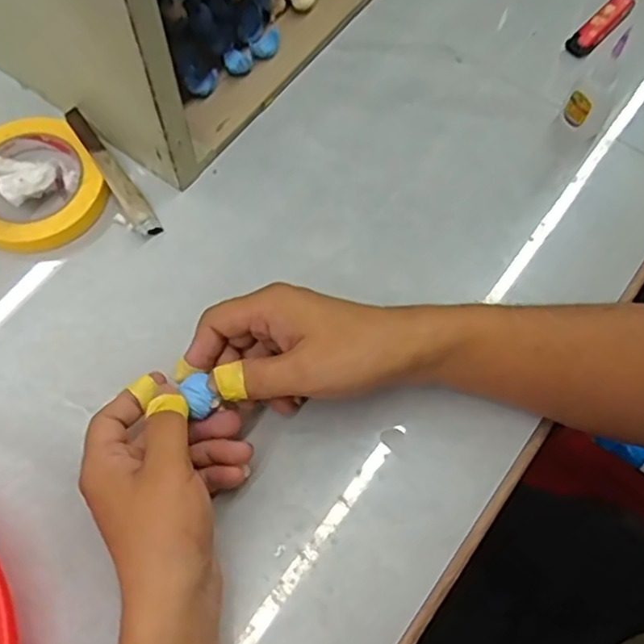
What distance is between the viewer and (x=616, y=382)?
1.303 ft

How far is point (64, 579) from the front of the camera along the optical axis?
0.394 meters

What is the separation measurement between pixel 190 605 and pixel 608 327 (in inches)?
11.66

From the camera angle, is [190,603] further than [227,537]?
No

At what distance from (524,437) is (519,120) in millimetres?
266

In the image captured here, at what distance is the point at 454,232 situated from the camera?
0.499 metres

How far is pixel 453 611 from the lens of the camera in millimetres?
510

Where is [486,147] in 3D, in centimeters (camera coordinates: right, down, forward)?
(13.2, -13.8, 53.9)

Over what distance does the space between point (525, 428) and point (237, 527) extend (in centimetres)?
20.5

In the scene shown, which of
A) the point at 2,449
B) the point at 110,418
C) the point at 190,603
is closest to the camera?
the point at 190,603

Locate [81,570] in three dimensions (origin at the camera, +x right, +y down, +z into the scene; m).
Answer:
(-0.152, 0.158, 0.396)

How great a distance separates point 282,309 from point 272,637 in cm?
19.7

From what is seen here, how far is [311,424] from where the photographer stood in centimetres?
43.4

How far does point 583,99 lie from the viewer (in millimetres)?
511

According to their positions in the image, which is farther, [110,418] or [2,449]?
[2,449]

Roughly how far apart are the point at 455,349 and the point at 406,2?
356 millimetres

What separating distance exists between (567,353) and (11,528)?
1.195ft

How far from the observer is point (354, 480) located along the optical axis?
41.9 cm

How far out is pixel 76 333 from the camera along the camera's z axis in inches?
18.25

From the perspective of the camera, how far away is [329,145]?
53.1 centimetres

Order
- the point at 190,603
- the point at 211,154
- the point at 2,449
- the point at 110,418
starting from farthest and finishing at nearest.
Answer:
the point at 211,154 → the point at 2,449 → the point at 110,418 → the point at 190,603

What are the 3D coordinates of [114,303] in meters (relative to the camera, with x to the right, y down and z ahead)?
(-0.149, -0.011, 0.471)

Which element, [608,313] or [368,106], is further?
[368,106]
